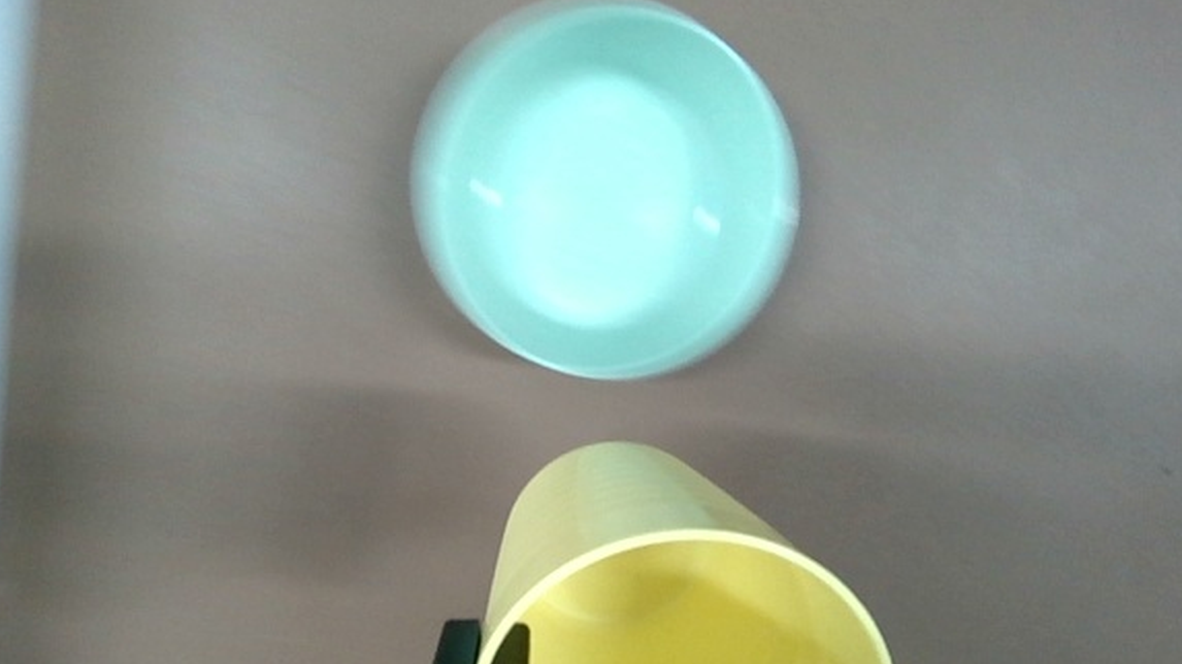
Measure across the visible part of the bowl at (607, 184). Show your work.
Real size ~ 12.6 cm
Opposite edges: (471, 321), (737, 55)
Size in the image = sqrt((737 - 471)**2 + (321 - 55)**2) = 376 px
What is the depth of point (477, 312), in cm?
28.1
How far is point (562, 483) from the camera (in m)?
0.199
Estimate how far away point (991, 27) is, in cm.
29.6
